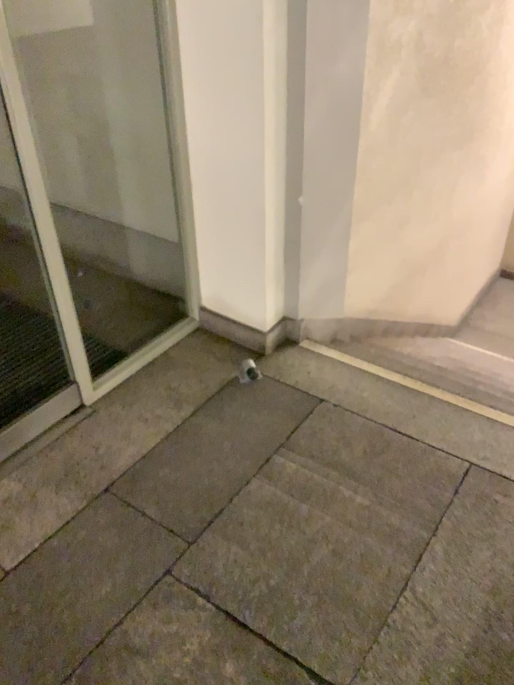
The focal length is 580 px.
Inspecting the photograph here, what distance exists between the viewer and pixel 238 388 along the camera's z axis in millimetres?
2246

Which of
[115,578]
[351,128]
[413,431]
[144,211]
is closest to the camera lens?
[115,578]

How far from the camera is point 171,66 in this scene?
199 centimetres

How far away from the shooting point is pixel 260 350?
2431 millimetres

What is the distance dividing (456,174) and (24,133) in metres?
3.02

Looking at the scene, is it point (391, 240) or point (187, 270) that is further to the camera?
point (391, 240)

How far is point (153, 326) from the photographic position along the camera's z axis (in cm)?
259

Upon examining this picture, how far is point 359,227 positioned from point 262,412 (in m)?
1.22

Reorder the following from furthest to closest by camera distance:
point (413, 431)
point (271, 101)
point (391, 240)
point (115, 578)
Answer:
point (391, 240), point (413, 431), point (271, 101), point (115, 578)

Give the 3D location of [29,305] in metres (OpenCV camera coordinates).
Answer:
(-1.12, -0.18, 2.82)

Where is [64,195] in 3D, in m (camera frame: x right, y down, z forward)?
(-0.99, -0.76, 2.95)

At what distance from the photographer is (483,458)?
1.92 m

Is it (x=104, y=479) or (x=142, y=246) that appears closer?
(x=104, y=479)

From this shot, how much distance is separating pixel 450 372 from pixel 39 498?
179 centimetres

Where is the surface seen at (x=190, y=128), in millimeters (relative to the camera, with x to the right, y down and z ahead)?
(-243, -782, 2090)

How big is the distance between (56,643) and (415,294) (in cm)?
332

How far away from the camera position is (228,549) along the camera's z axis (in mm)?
1650

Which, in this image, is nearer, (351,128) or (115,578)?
(115,578)

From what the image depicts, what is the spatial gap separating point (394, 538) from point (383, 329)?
77.2 inches

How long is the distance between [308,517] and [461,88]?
2952 mm

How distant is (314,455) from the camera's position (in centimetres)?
195

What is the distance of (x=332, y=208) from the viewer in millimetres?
2424

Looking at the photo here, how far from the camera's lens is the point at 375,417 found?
2.09 meters
